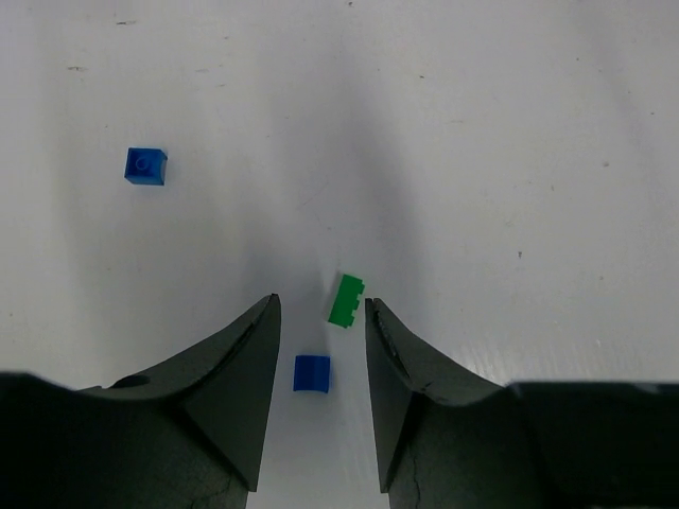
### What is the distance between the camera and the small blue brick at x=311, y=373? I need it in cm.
Approximately 18.9 centimetres.

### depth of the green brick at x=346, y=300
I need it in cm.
The depth is 19.4 centimetres.

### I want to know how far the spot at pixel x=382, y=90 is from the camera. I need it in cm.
Around 21.8 centimetres.

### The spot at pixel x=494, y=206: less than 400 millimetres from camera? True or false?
true

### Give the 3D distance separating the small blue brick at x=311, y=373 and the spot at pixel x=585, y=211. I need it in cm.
15.9 centimetres

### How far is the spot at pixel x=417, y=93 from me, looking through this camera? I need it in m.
About 0.218 metres.

